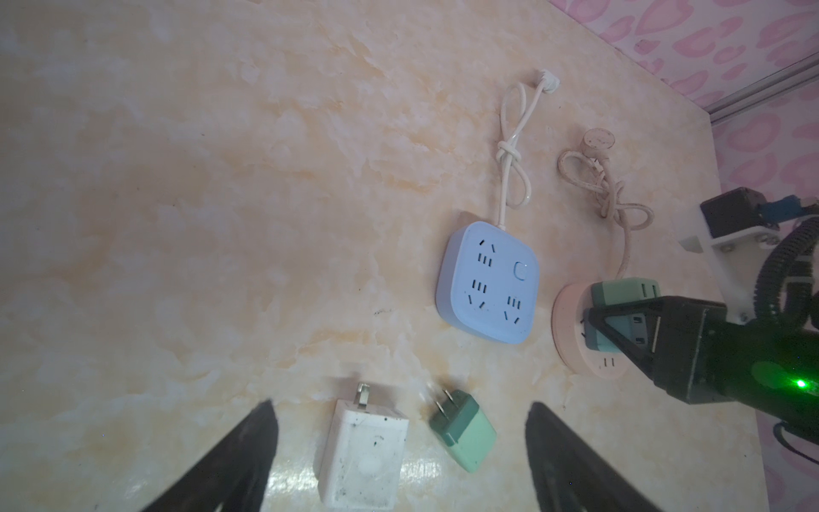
| sideways offset of the green plug at (463,432) from fingertips | 0.056 meters to the right |
| sideways offset of the white plug at (363,452) from fingertips | 0.023 meters to the left |
| gripper advance to level with the green plug at (463,432) | 0.089 meters |
